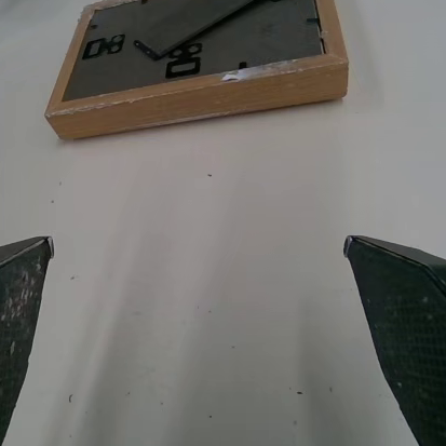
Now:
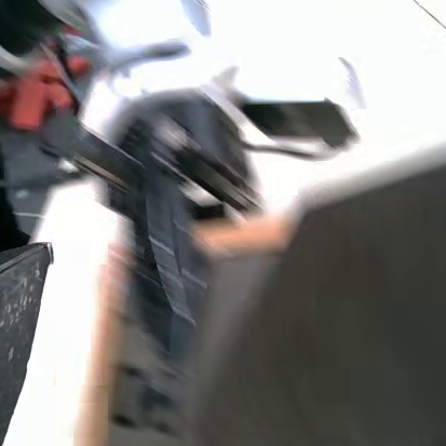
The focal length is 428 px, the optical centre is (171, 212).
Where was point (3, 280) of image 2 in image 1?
on the gripper
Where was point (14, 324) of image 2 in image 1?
on the gripper
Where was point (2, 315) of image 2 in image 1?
on the gripper
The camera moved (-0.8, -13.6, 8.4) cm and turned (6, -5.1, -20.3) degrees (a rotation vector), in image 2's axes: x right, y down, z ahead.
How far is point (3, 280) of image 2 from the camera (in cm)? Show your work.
In image 1: it moves with the camera, so can't triangulate
Estimated depth ≈ 7.6 cm
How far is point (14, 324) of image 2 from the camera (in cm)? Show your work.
In image 1: it moves with the camera, so can't triangulate
Estimated depth ≈ 7.9 cm
